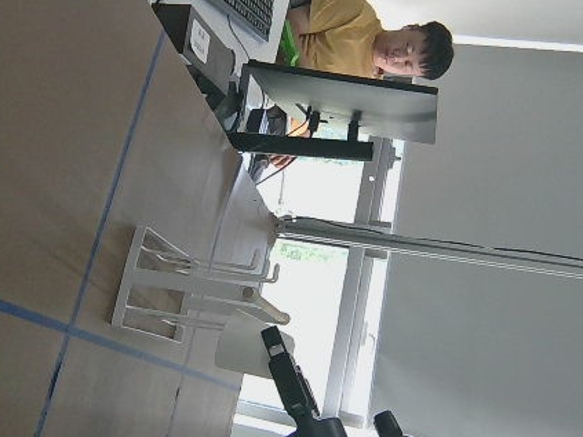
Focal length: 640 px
The camera is separated from the point at x=443, y=10 by 2.72 meters.
As the crow flies, the point at x=44, y=33 to the point at x=489, y=174 is 2.40 meters.
The camera's distance to the point at x=489, y=174 comes out to 2.74 meters.
